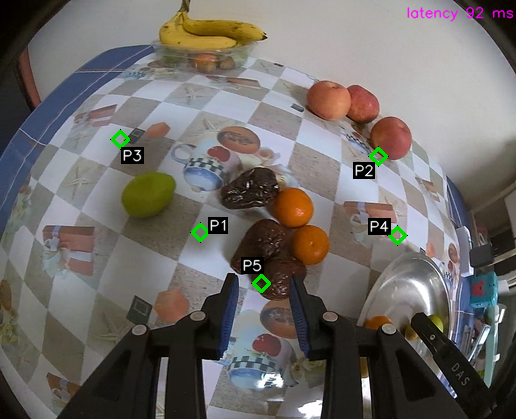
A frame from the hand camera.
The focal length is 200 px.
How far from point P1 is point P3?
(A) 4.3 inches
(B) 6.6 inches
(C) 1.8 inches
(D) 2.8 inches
B
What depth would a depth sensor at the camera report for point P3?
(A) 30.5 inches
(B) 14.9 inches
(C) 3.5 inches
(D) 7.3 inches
D
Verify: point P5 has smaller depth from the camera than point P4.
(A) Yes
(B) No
A
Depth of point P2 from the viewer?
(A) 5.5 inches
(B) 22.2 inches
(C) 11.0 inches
C
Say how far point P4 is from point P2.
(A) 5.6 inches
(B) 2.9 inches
A
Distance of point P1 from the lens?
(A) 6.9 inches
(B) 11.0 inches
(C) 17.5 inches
A
